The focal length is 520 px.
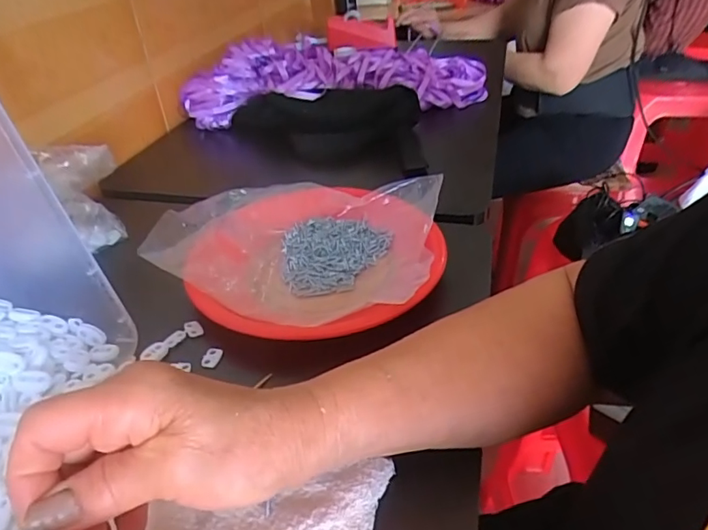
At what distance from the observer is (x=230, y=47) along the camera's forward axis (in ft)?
2.50

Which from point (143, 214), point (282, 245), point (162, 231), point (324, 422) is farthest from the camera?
point (143, 214)

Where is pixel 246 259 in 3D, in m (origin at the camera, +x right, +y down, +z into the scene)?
(-0.101, -0.005, 0.495)

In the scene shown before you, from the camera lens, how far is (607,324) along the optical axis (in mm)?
305

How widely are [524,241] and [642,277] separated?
1099 mm

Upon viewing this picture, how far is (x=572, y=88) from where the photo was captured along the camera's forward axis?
1.11 metres

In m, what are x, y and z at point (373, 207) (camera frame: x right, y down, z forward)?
(0.021, -0.060, 0.544)

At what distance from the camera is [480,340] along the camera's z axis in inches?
12.35

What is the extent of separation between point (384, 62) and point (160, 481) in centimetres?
78.6

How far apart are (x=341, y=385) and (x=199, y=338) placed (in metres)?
0.20

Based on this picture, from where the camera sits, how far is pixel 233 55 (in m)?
0.78

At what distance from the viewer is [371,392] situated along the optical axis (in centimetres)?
26.8

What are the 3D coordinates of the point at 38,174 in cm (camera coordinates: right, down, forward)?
(-20.3, -5.8, 33.7)

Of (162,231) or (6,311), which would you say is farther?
(162,231)

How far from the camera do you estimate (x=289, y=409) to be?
0.807 feet

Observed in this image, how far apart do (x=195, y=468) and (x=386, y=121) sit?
0.60m

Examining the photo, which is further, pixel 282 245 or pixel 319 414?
pixel 282 245

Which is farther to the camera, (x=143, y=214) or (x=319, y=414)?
(x=143, y=214)

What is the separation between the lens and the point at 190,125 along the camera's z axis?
2.656 feet

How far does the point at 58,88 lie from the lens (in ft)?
2.47

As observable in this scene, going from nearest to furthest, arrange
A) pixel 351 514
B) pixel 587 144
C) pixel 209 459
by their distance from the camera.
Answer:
pixel 209 459
pixel 351 514
pixel 587 144

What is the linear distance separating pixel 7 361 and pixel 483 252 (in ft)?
1.44

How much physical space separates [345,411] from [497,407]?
9.5cm
